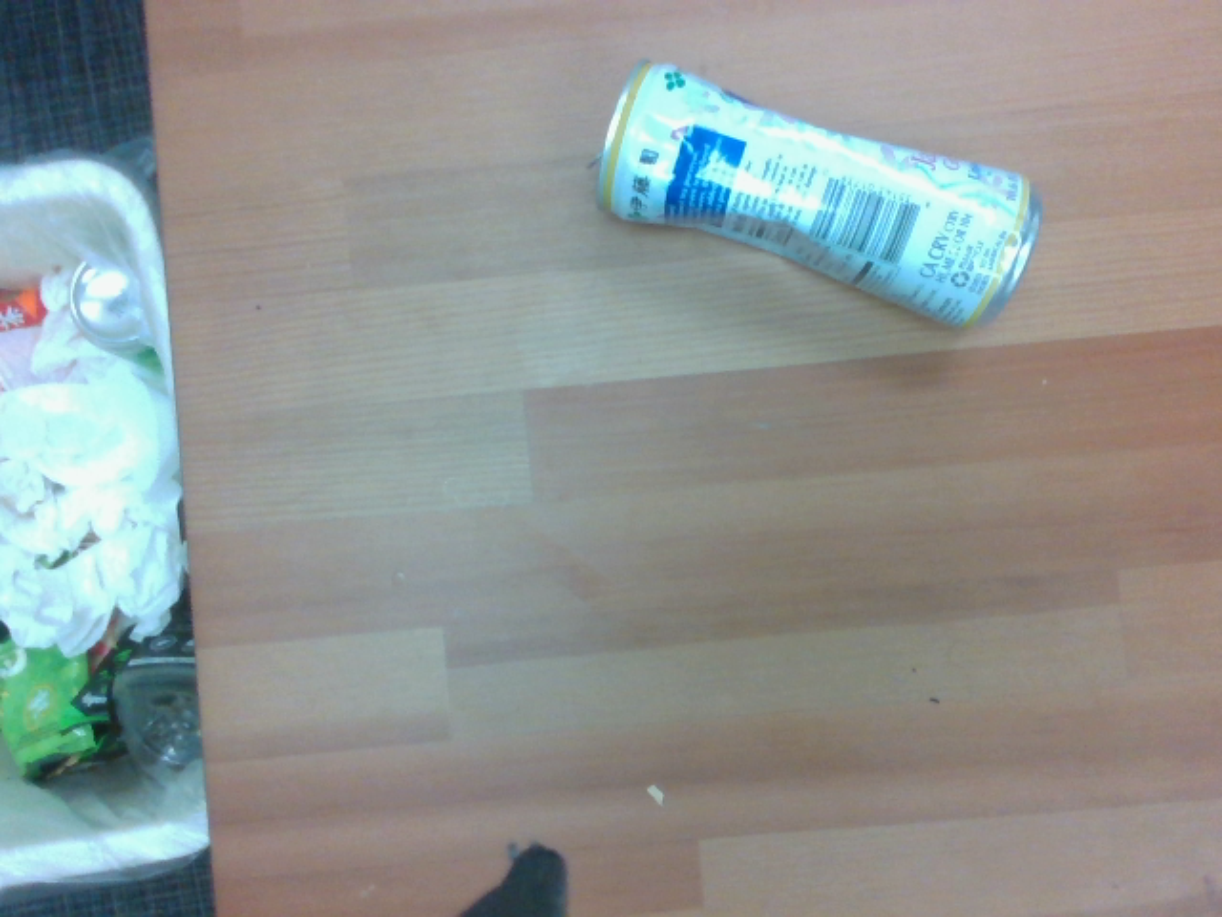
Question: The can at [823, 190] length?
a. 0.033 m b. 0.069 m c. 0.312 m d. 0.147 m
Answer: d

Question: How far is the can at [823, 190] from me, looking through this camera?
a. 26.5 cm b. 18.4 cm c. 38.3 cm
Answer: c

